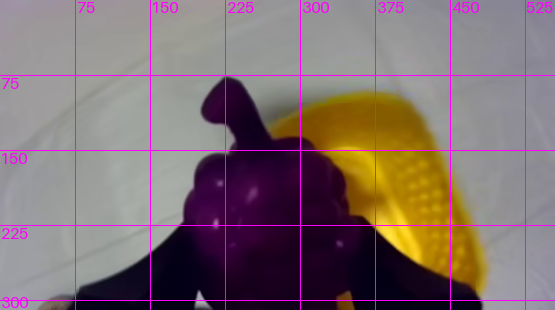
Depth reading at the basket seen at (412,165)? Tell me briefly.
The depth is 26.7 cm.
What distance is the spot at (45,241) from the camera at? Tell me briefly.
About 36.0 cm.
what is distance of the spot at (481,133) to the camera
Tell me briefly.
31.5 cm from the camera.
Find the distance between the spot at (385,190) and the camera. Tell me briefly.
Estimated at 31.8 cm.
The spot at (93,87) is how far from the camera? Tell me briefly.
It's 37.4 cm away.
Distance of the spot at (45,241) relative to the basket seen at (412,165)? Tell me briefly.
48.4 cm
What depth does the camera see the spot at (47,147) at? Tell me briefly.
37.4 cm from the camera.
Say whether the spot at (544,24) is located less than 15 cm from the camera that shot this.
no
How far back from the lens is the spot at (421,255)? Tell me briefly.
Approximately 29.8 cm.
